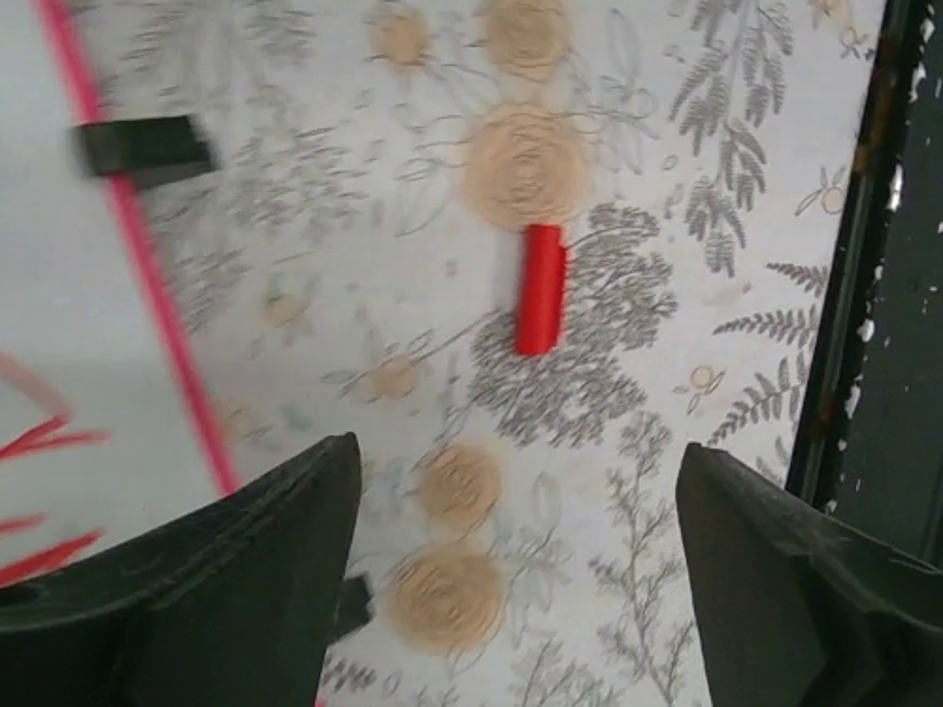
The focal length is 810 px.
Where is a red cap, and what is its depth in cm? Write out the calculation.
Position in the image: (538, 289)
Edge pixels: (538, 355), (544, 225)
Span in the image = sqrt((544 - 538)^2 + (355 - 225)^2) = 130 px
Physical span: about 4.1 cm
Depth = focal length * physical span / span in the image = 810 * 4.1 / 130 = 25.5 cm
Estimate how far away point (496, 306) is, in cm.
26.3
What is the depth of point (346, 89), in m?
0.245
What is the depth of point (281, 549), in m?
0.109
